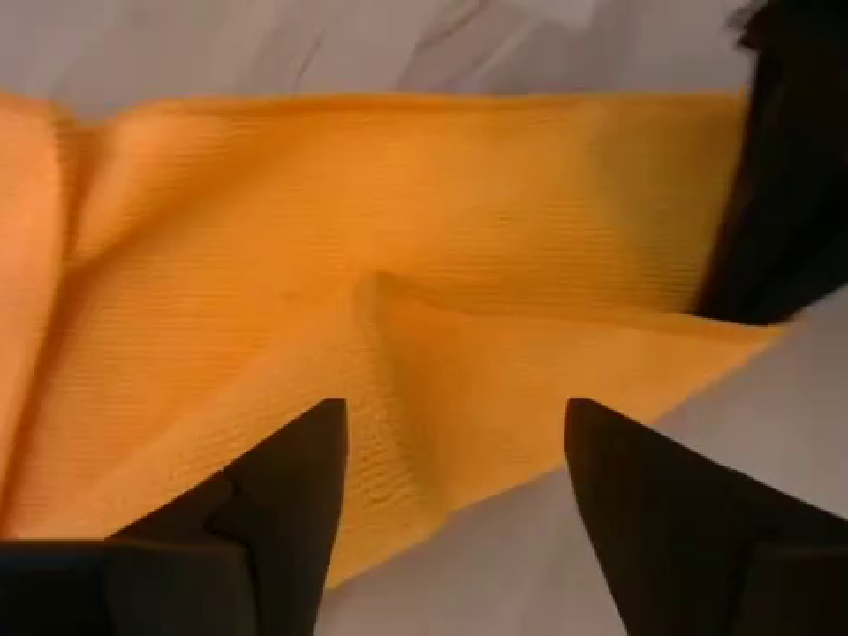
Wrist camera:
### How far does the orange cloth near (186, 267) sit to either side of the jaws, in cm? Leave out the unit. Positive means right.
-7.5

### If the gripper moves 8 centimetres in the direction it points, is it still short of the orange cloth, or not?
no

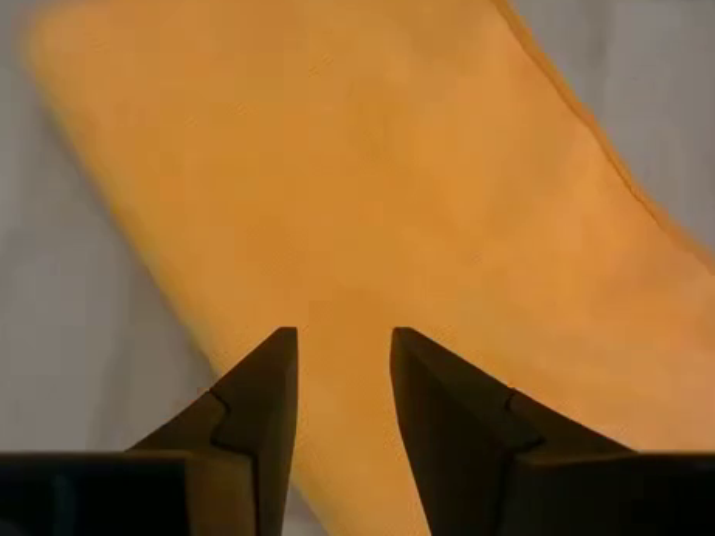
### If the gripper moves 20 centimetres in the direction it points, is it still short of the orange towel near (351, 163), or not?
no

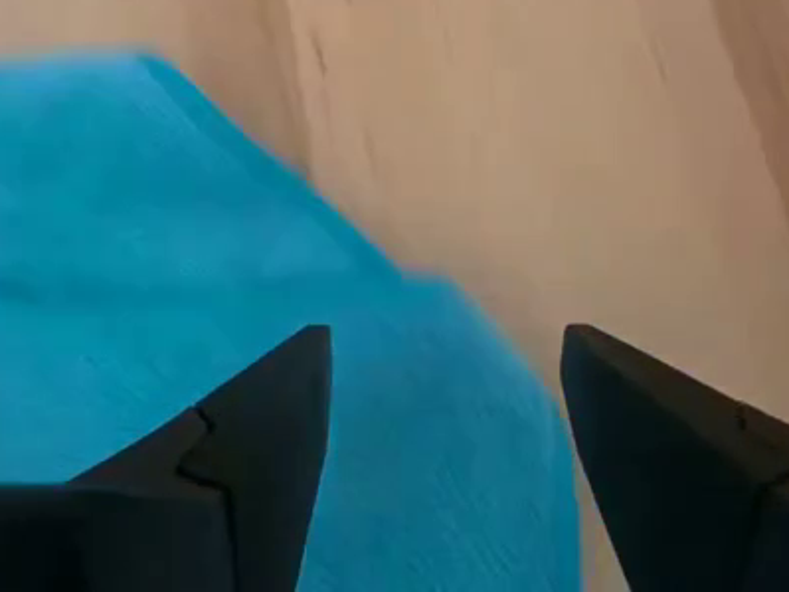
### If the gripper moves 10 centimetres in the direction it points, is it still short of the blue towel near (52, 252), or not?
no

